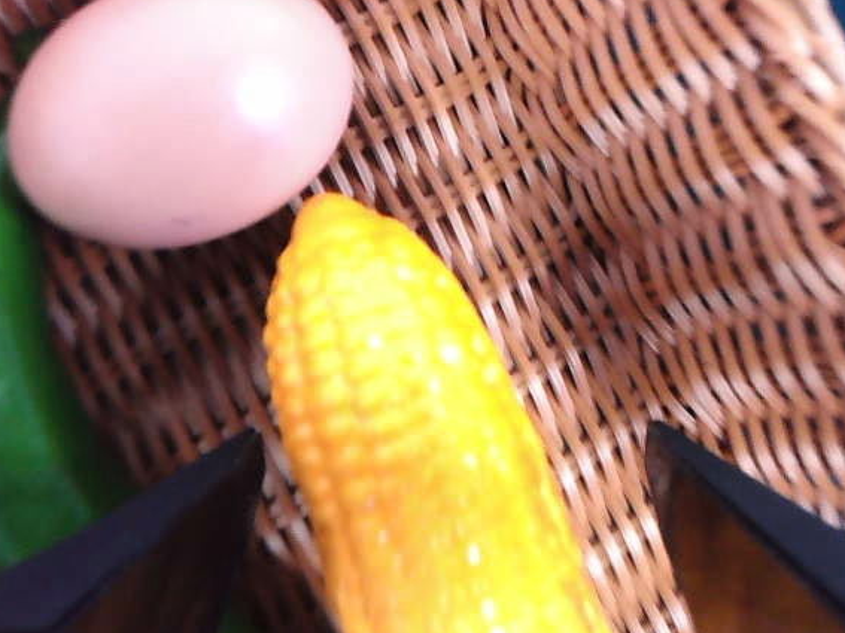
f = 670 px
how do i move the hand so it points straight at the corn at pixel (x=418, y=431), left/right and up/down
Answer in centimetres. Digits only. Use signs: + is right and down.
-0.7, -1.1
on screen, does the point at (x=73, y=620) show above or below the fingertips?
below
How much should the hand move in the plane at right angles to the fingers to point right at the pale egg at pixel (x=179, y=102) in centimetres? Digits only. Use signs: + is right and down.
-4.6, -6.0
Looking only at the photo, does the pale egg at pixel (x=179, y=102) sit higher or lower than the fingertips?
higher
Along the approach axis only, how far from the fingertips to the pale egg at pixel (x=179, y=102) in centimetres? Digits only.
0.7
